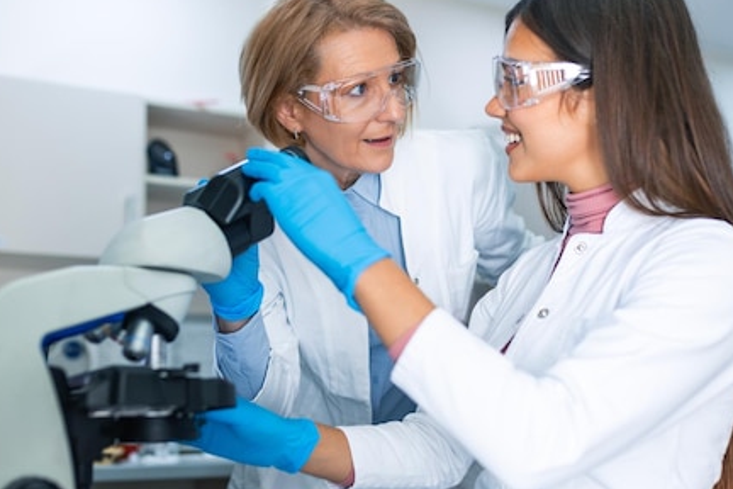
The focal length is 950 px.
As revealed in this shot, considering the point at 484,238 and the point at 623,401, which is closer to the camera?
the point at 623,401

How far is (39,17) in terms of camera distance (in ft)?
11.5

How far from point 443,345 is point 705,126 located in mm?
523

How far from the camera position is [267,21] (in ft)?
6.03

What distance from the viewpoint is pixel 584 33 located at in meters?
1.33

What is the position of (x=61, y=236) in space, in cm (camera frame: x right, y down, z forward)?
(-101, -3, 311)

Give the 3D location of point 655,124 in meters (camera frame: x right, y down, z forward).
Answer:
(0.39, -0.16, 1.28)

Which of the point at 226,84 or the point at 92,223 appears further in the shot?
the point at 226,84

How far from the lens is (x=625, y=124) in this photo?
4.19 ft

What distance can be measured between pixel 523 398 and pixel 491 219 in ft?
3.13

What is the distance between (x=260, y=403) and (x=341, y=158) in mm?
474

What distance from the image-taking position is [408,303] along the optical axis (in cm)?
109

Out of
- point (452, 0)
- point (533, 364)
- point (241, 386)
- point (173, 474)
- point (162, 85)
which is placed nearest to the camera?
point (533, 364)

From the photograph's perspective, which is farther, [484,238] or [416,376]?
[484,238]

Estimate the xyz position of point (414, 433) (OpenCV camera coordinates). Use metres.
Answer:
(0.07, 0.29, 1.46)

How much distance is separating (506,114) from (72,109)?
2.17 m

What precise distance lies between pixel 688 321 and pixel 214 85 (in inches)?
119

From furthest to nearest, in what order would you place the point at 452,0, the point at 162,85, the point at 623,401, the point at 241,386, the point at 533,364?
the point at 452,0
the point at 162,85
the point at 241,386
the point at 533,364
the point at 623,401

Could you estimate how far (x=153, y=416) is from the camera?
3.26 feet

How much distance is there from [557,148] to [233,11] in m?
2.87

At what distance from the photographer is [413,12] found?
4458mm

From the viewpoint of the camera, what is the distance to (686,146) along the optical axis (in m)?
1.28

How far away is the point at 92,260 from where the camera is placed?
3.24m
